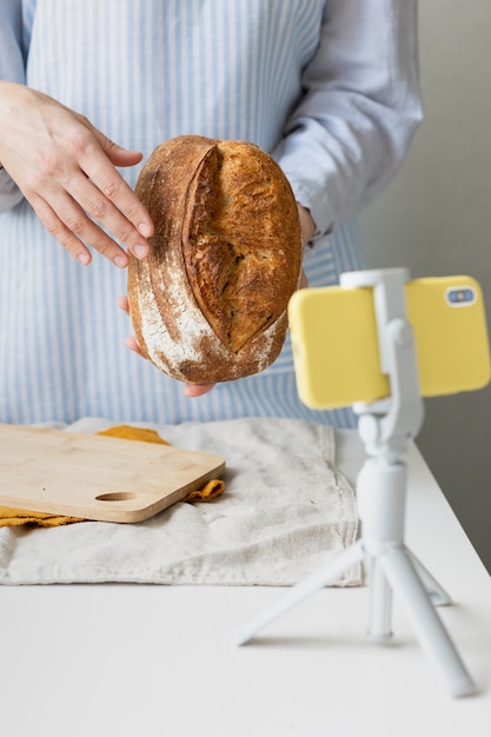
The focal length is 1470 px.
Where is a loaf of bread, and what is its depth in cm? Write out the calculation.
Pixel: (213, 260)
Edge pixels: (206, 383), (220, 140)
Size in the image = sqrt((220 - 206)^2 + (383 - 140)^2) = 243 px
True size ≈ 20.8 cm
Depth = focal length * true size / size in the image = 1470 * 20.8 / 243 = 125.8 cm
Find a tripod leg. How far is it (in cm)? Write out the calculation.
Pixel: (426, 621)
Edge pixels: (387, 550), (465, 695)
Size in the image = sqrt((465 - 387)^2 + (695 - 550)^2) = 165 px
True size ≈ 11.1 cm
Depth = focal length * true size / size in the image = 1470 * 11.1 / 165 = 98.9 cm
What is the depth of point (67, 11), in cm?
159.0
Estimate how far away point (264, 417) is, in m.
1.643
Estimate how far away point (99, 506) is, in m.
1.290
